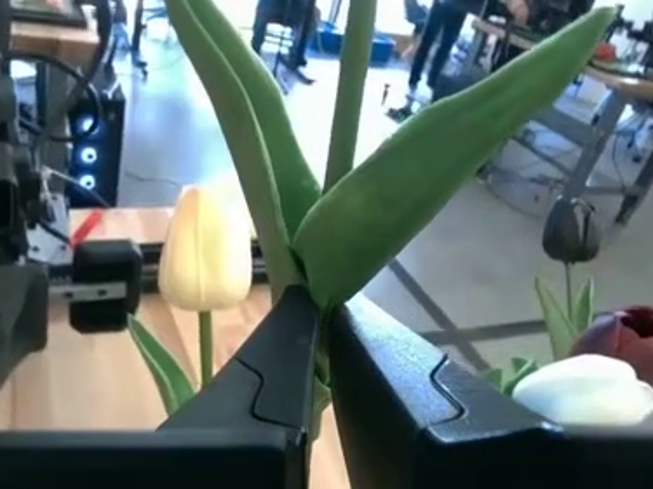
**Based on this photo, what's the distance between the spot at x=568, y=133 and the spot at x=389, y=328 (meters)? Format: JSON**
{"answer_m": 3.31}

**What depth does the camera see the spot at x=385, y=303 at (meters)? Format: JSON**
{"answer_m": 2.19}

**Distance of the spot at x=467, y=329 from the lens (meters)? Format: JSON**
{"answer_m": 2.18}

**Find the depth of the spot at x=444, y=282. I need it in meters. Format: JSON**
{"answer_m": 2.43}

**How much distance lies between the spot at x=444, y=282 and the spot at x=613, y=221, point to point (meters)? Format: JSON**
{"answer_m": 1.61}

